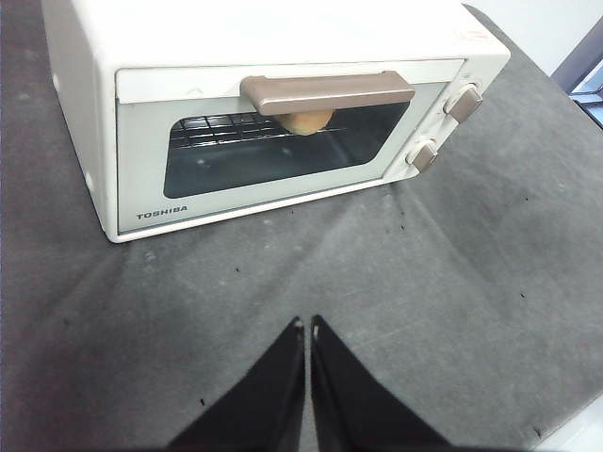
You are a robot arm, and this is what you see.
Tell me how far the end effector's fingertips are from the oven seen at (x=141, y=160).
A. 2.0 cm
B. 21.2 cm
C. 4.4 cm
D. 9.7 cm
B.
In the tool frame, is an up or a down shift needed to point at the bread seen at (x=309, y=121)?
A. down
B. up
B.
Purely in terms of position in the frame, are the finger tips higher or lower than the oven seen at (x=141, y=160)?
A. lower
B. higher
A.
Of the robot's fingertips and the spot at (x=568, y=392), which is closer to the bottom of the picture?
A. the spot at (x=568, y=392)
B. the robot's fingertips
A.
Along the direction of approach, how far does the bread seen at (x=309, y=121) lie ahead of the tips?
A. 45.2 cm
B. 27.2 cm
B.
